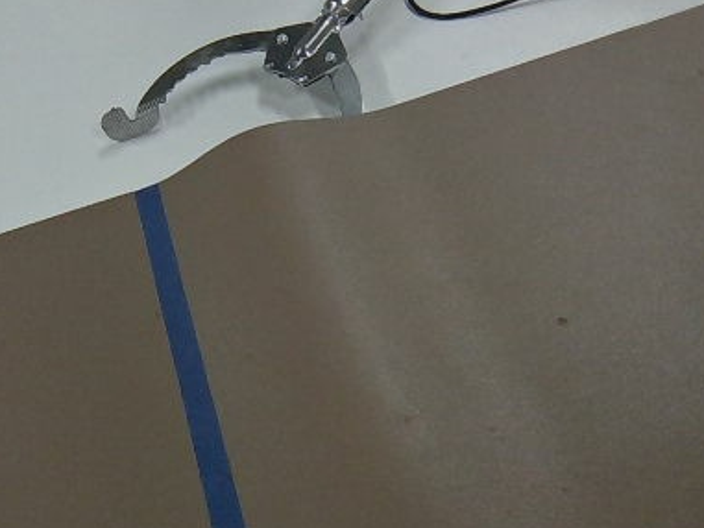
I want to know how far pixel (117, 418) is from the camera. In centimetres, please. 28.0 cm
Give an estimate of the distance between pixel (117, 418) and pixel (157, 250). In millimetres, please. 70 mm
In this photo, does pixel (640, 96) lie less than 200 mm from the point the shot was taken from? no
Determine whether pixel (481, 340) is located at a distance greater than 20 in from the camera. no
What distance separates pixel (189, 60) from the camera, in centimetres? 51.6 cm
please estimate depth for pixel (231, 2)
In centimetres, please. 57.7 cm
